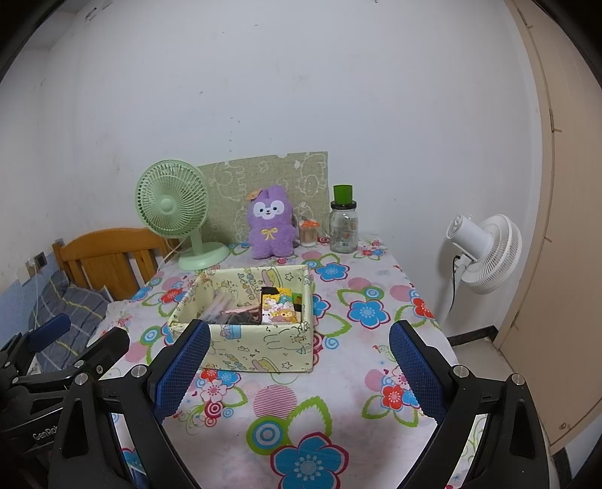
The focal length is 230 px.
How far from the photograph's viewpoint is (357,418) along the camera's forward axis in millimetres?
229

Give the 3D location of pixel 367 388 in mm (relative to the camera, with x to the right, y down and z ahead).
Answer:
(92, 176, 267)

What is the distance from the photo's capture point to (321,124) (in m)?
0.623

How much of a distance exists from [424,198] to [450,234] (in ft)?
0.512

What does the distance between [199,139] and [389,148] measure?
2.019ft

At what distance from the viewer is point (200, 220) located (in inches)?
22.32

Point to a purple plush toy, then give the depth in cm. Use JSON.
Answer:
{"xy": [269, 222], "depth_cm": 64.0}

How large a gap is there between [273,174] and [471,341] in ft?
4.672

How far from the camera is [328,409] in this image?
248mm

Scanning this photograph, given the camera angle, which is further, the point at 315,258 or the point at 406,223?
the point at 406,223

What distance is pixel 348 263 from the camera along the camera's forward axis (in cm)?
59.2

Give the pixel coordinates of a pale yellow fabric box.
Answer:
(248, 320)

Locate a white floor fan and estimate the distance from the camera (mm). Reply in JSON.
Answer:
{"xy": [485, 256], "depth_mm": 570}

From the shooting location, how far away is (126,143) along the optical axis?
2.018 ft

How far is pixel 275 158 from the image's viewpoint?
673 mm

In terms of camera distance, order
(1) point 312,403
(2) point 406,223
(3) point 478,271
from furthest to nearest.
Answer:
(2) point 406,223, (3) point 478,271, (1) point 312,403

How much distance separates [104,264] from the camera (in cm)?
80.3

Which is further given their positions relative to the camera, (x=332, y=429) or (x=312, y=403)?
(x=312, y=403)

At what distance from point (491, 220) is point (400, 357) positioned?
81.3 centimetres

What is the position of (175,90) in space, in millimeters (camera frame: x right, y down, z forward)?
(-419, -568, 548)
